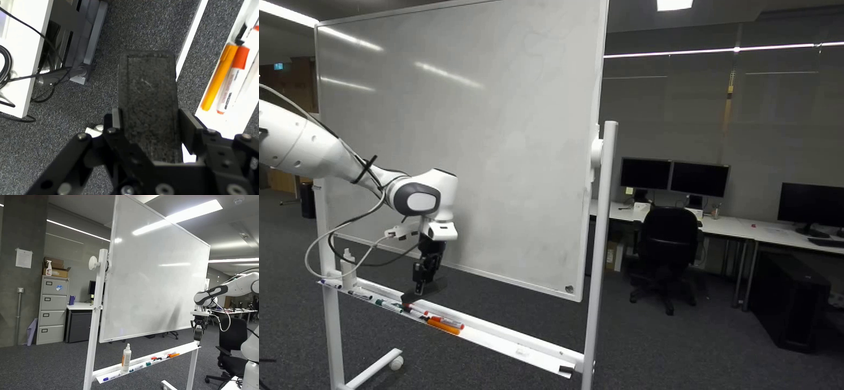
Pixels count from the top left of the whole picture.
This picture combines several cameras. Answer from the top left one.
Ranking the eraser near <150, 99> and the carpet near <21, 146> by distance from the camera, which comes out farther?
the carpet
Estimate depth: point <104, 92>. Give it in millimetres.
1199 mm
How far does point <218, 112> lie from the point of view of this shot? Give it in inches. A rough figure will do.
16 in
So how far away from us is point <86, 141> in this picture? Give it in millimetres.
113 mm
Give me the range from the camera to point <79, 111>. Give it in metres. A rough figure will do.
1.22 m
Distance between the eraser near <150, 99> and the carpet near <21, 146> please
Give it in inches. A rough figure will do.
55 in
